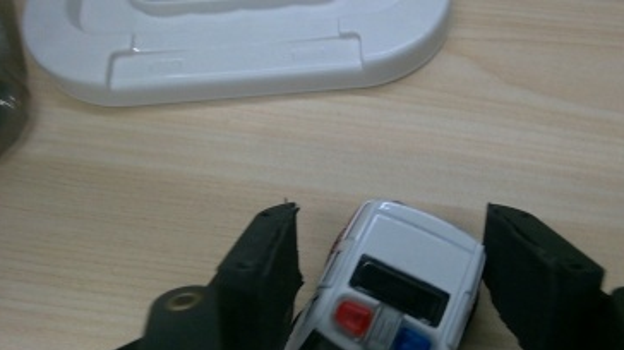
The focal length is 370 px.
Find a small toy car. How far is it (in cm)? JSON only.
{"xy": [381, 321], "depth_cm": 7.5}
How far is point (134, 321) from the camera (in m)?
0.119
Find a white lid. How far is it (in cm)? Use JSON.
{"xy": [129, 52], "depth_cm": 14.1}
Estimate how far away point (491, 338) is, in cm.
11.4
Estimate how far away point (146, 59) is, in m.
0.139
